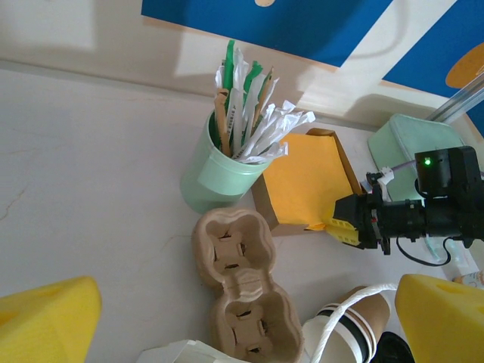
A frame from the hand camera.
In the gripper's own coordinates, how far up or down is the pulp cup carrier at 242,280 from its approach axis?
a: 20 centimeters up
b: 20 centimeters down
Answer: b
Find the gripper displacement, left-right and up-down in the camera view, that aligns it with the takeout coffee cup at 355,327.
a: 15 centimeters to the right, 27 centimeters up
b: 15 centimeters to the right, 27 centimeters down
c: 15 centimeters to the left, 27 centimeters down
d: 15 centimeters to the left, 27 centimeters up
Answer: b
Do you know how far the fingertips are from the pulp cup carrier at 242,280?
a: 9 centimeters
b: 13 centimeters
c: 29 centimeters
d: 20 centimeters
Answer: c
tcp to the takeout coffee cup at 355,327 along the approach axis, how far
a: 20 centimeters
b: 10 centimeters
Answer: a
